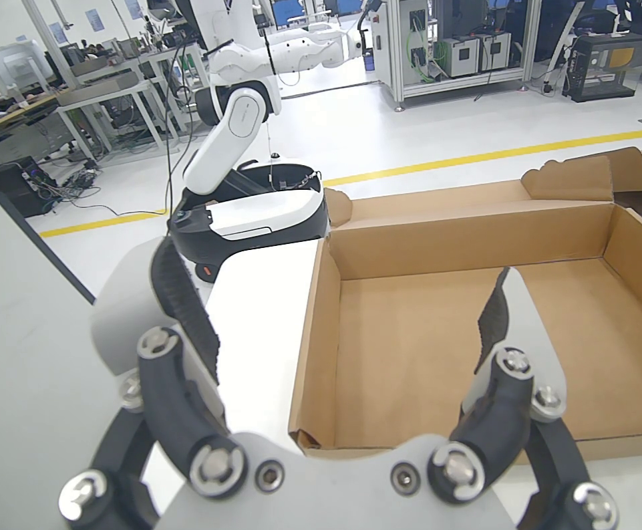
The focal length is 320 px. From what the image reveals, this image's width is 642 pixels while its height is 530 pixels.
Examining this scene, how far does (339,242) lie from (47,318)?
16.85 inches

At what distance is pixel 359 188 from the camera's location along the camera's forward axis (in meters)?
2.004

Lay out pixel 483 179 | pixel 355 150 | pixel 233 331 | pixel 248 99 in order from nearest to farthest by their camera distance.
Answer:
pixel 233 331 → pixel 248 99 → pixel 483 179 → pixel 355 150

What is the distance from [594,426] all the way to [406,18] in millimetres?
3069

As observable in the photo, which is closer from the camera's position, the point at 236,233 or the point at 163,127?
the point at 236,233

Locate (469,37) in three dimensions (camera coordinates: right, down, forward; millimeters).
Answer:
(1259, -1932, 2507)

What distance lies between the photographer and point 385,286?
37.2 centimetres

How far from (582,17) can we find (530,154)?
167.4 cm

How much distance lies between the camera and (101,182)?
2991 millimetres

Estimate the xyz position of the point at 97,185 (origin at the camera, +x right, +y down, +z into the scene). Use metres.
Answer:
(-2.076, -0.737, 2.965)

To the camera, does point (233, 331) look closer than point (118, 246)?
Yes

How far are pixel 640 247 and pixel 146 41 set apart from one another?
455.8 centimetres

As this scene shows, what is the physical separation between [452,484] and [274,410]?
0.274 meters

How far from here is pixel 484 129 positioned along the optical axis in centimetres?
221.9

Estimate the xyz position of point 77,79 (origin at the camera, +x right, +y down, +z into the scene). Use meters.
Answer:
(-2.542, -1.917, 3.207)

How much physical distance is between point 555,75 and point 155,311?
369.7 centimetres

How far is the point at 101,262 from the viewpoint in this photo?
2.006 metres

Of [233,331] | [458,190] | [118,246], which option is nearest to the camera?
[233,331]

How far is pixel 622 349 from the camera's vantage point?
25.4cm

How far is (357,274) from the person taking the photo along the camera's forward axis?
0.387 m

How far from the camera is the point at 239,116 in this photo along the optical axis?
1.204m

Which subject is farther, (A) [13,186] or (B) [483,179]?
(A) [13,186]

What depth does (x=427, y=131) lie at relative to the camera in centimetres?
238.3
